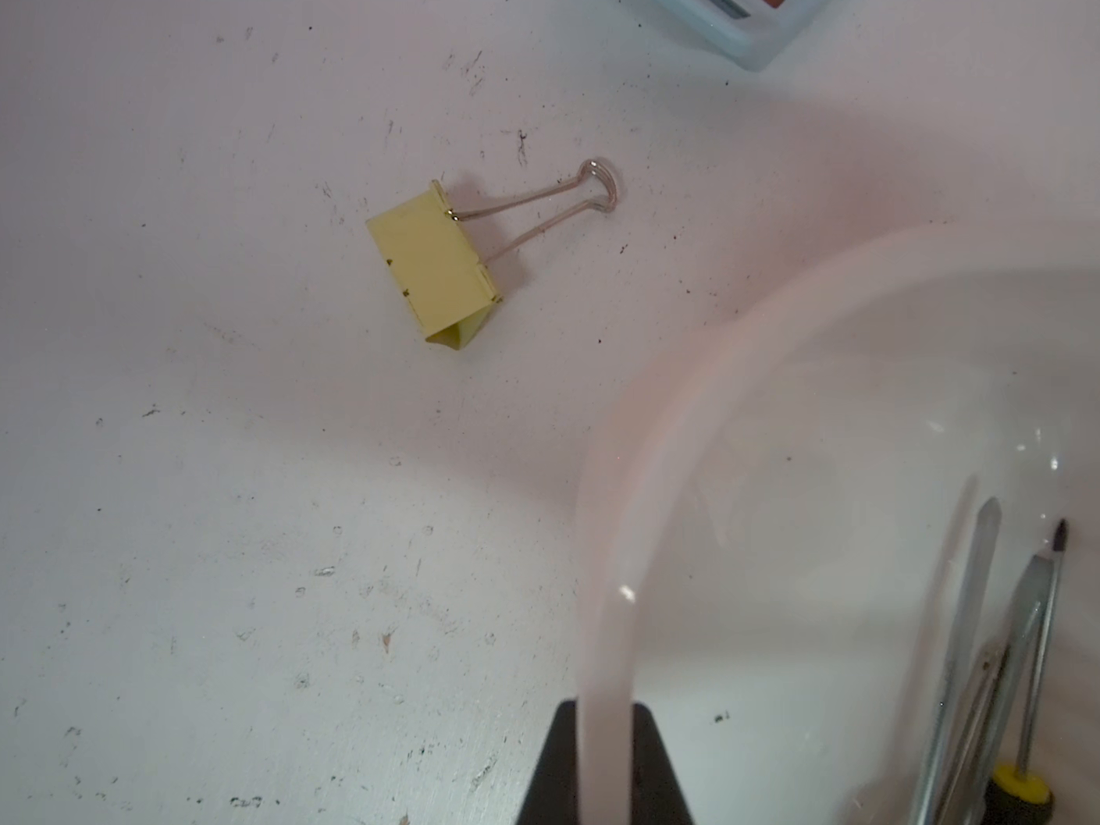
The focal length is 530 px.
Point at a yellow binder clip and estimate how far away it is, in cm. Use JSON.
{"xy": [436, 264], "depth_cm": 19.6}
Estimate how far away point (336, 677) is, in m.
0.201
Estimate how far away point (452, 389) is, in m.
0.214
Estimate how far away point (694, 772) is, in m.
0.150
